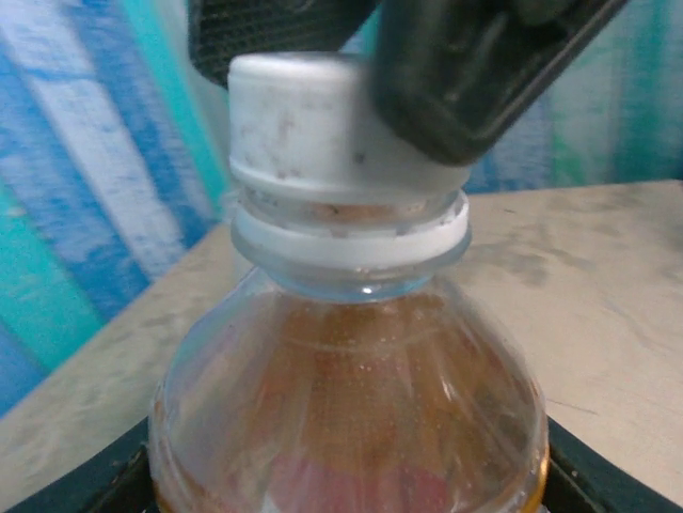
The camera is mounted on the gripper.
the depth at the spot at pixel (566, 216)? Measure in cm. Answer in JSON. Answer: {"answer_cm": 51.2}
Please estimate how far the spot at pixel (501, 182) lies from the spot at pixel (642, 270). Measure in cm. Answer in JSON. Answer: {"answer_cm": 29.7}
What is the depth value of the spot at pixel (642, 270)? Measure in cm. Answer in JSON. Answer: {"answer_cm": 39.9}
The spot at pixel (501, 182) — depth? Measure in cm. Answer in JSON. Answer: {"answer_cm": 66.2}
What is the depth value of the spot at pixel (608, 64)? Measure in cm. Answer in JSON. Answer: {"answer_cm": 52.5}
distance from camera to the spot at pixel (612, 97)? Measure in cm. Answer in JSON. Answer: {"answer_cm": 54.4}
